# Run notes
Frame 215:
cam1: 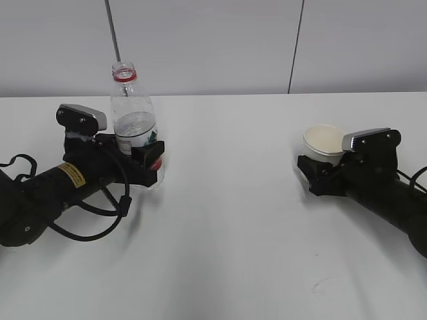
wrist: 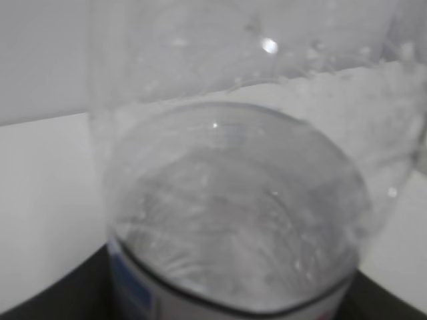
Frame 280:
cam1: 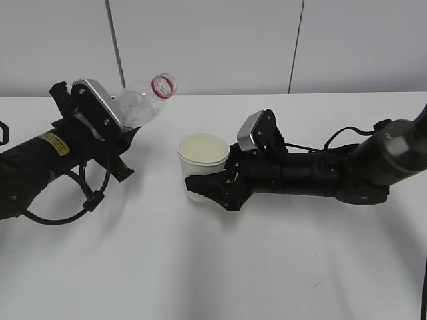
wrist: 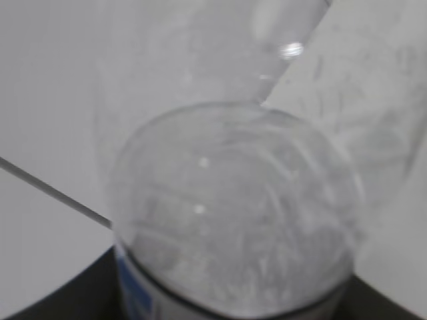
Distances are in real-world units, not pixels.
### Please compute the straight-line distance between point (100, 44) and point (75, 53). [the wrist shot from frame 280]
3.0 cm

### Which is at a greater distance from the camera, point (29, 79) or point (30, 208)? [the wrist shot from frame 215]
point (29, 79)

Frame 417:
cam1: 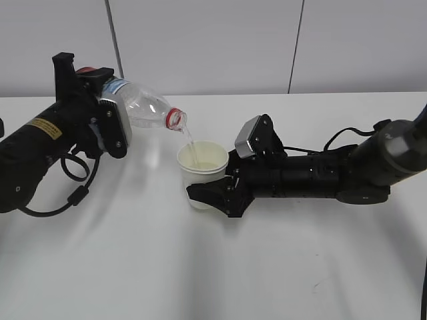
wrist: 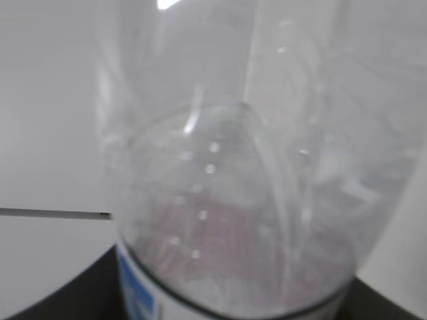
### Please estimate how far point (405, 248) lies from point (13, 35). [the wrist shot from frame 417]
45.8 cm

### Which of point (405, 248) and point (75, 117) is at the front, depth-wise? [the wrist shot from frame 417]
point (405, 248)

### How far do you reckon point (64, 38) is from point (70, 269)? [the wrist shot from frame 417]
27.2 cm

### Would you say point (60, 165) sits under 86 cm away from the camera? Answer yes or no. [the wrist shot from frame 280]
yes

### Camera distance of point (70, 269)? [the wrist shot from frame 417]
40.5 cm

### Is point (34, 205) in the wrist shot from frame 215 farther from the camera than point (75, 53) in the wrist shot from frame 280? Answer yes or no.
no

